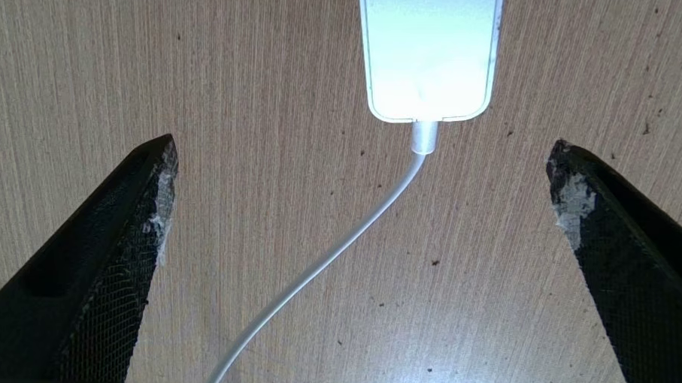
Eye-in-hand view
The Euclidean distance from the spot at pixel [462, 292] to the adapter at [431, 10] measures 12.2 centimetres.
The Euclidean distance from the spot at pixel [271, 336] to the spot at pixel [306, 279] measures 3.8 centimetres.
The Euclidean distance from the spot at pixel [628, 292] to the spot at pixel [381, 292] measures 11.3 centimetres.
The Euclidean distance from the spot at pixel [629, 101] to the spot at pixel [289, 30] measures 10.7 centimetres.
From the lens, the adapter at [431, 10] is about 9.7 centimetres away.
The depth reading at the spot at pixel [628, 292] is 8.7 centimetres.
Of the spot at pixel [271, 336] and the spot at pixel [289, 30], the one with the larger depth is the spot at pixel [271, 336].
